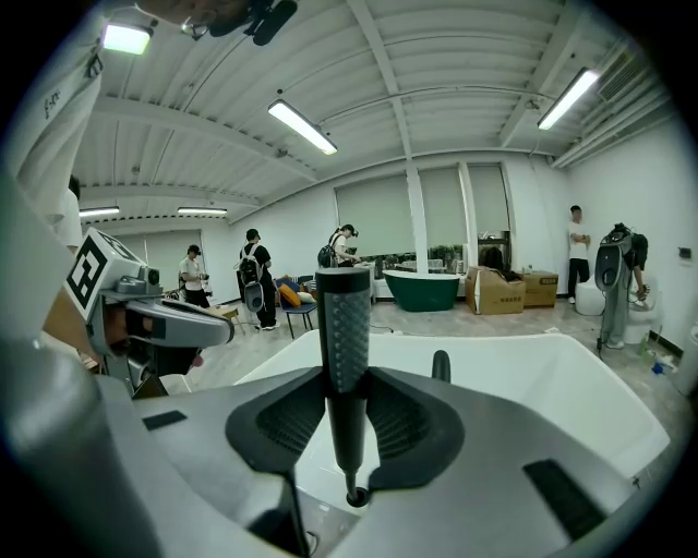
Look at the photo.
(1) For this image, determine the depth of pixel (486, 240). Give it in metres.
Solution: 2.35
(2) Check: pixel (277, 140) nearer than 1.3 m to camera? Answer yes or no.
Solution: No.
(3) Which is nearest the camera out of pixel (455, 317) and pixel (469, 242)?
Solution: pixel (455, 317)
